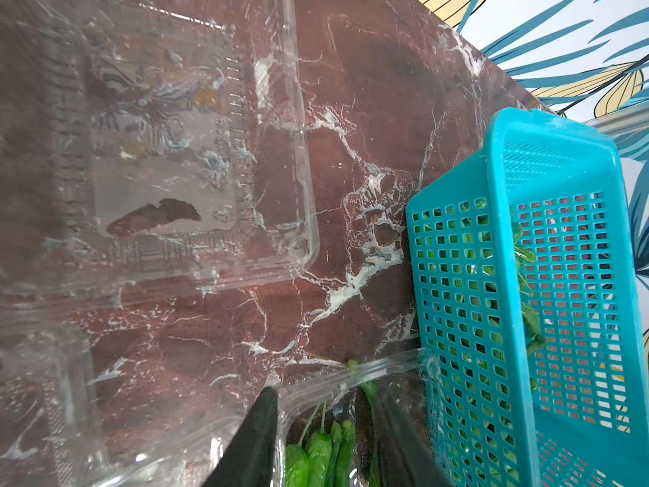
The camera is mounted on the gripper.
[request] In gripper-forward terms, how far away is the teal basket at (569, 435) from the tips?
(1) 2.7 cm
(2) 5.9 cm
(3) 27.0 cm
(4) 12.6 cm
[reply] 4
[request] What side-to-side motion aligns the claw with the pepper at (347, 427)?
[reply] Right: 1.8 cm
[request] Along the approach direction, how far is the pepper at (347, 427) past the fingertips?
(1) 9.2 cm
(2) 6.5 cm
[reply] 2
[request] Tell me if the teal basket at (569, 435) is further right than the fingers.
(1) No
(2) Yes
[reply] 2
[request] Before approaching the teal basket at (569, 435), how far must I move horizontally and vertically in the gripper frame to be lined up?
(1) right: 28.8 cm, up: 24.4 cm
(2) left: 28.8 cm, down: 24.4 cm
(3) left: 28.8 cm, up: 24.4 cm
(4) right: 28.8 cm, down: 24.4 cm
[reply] 4
